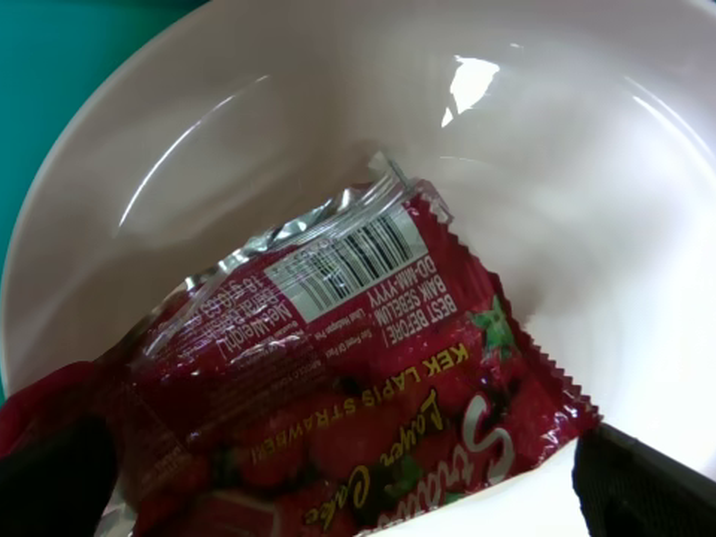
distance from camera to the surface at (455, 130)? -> 4 in
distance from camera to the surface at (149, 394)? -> 3 in
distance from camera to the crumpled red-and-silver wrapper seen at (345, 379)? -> 3 in
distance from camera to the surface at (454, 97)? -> 4 in
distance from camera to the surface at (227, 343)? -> 3 in
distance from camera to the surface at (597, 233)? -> 4 in
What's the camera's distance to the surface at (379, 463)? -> 3 in
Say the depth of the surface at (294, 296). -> 3 in
